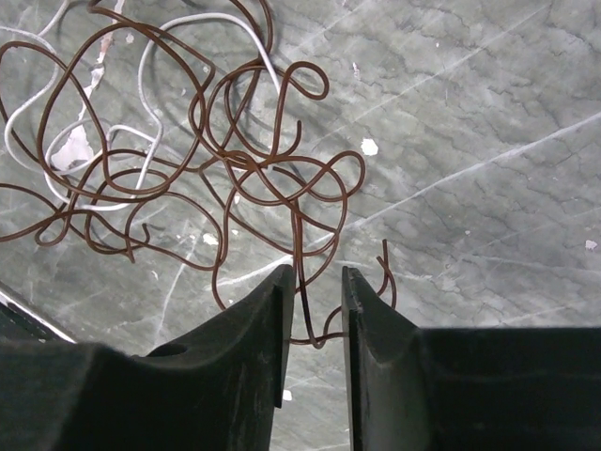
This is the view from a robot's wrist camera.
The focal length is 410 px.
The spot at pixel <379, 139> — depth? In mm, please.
163mm
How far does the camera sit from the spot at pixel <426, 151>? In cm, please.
16cm
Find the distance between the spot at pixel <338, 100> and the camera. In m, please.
0.16m
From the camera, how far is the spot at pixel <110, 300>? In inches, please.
10in
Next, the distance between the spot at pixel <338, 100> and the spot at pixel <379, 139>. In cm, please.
2cm
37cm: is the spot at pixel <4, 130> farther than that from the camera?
nope
